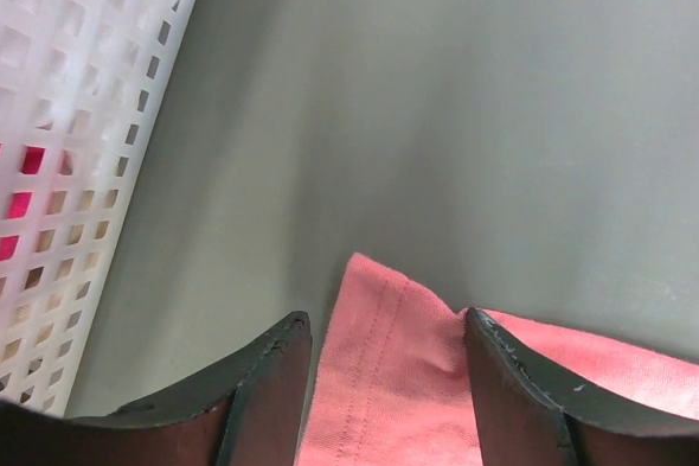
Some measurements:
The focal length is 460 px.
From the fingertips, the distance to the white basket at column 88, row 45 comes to 11 centimetres.
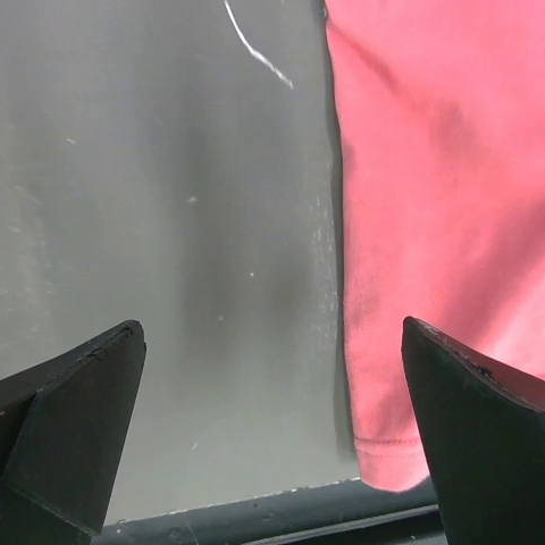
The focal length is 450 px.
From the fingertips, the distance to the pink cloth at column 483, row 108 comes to 13 centimetres.
